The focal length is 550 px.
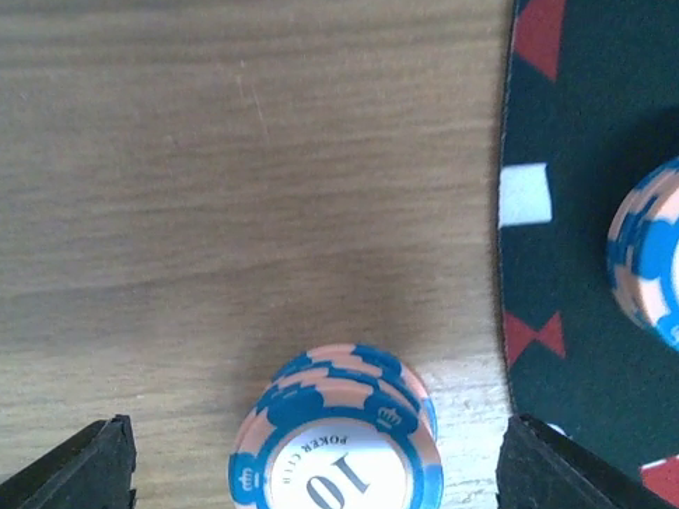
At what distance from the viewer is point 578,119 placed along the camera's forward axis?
10.9cm

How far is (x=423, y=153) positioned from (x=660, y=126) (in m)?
0.046

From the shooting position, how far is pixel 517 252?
114 mm

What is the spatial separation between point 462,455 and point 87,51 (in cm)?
11.8

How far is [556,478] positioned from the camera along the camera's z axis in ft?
0.244

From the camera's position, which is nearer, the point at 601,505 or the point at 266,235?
the point at 601,505

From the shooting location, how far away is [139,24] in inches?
4.18

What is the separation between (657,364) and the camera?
0.392 feet

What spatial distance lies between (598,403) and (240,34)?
108 mm

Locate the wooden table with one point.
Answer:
(73, 126)

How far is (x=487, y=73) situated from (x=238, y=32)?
0.163 ft

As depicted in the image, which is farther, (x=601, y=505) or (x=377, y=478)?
(x=377, y=478)

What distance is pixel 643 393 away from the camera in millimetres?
121

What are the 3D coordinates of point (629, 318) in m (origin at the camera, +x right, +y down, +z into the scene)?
(0.060, 0.013, 0.116)

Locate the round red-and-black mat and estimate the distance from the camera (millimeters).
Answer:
(627, 42), 107 millimeters

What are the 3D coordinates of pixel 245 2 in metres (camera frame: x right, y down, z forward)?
(-0.018, -0.049, 0.106)

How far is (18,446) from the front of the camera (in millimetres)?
123

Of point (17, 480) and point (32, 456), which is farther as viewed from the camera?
point (32, 456)

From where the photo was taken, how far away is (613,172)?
11.2 cm
